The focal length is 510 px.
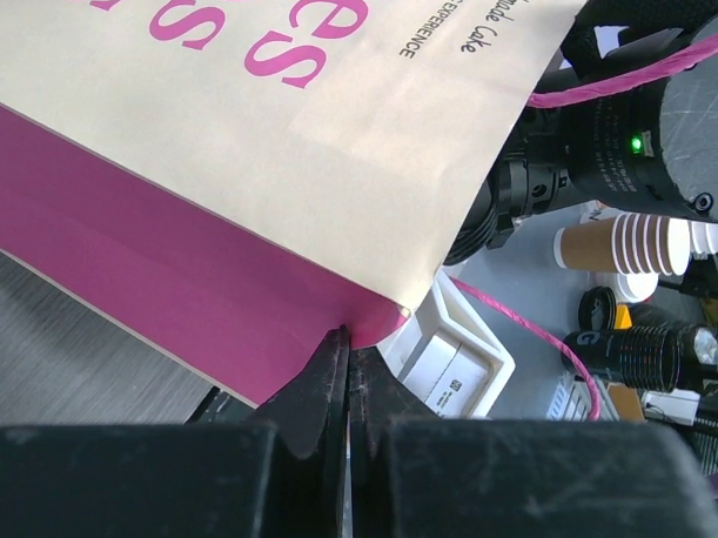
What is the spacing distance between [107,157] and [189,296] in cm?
4.6

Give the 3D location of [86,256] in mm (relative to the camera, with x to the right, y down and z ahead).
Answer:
(-95, -4, 175)

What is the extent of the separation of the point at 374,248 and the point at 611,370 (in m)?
0.725

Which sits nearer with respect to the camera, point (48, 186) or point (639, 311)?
point (48, 186)

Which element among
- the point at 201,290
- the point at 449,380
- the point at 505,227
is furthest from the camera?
the point at 505,227

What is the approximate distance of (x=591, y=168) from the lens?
176 millimetres

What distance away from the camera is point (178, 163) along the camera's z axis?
129mm

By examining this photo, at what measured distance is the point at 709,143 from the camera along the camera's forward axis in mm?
138

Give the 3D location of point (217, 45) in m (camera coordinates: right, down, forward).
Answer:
(-0.041, -0.065, 0.147)

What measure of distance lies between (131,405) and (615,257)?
0.638m

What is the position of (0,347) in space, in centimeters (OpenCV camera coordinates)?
(-20.5, 4.5, 28.5)

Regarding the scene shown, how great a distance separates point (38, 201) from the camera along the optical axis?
0.168 metres

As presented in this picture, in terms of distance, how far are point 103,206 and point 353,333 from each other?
0.083 metres

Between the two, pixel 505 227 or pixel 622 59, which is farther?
pixel 505 227

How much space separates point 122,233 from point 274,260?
58mm

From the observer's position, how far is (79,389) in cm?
31.3

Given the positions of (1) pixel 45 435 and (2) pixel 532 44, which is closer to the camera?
(1) pixel 45 435

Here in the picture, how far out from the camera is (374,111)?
132mm

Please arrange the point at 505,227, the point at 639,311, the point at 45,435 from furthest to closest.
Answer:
the point at 639,311
the point at 505,227
the point at 45,435

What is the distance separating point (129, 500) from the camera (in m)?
0.030

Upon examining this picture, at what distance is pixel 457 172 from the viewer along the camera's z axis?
4.97 inches

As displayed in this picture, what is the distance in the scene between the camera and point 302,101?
135 millimetres

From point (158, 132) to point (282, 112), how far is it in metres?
0.033
